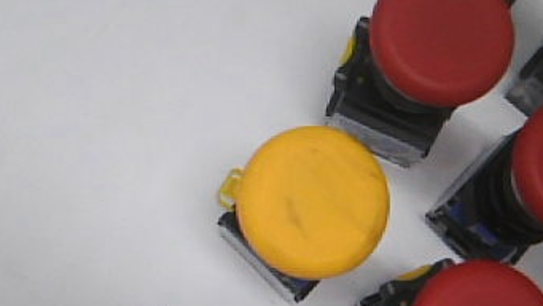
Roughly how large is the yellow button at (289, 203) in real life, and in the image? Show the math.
True span ≈ 3.8 cm
Edges: (236, 203), (387, 203)
Span in the image = 387 − 236 = 151 px
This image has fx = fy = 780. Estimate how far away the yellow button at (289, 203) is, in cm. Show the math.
Distance = focal length × true span / span in the image = 780 × 3.8 / 151 = 19.6 cm
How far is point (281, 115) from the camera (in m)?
0.27
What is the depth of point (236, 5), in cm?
27.2
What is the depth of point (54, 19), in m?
0.26
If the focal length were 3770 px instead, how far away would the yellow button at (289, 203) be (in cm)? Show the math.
Distance = focal length × true span / span in the image = 3770 × 3.8 / 151 = 94.9 cm
